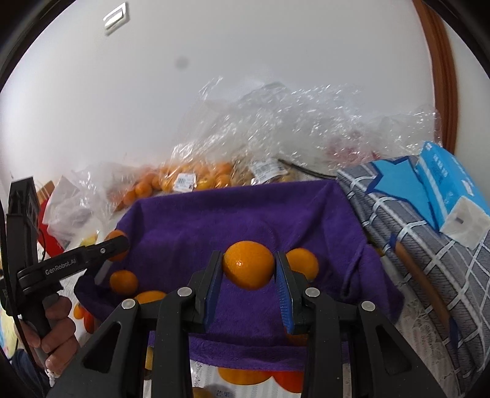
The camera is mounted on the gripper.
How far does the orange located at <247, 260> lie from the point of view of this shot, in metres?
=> In camera coordinates, the orange located at <247, 260> has a depth of 0.10 metres.
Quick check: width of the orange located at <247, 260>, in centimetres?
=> Measured across, the orange located at <247, 260> comes to 3 centimetres.
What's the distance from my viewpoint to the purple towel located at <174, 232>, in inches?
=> The depth of the purple towel located at <174, 232> is 10 inches.
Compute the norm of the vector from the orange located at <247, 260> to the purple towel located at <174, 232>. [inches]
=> distance from the orange located at <247, 260> to the purple towel located at <174, 232> is roughly 7 inches
